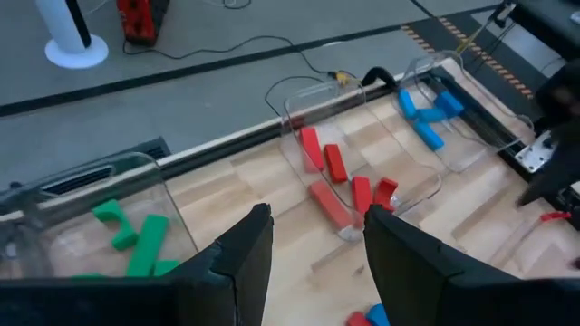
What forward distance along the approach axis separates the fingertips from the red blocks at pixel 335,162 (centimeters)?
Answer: Estimated 41.3 centimeters.
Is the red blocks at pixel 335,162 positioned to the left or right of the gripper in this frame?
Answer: The red blocks at pixel 335,162? right.
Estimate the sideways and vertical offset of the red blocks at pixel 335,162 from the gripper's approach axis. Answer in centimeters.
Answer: Move the gripper 6.7 centimeters to the right and 12.3 centimeters down.
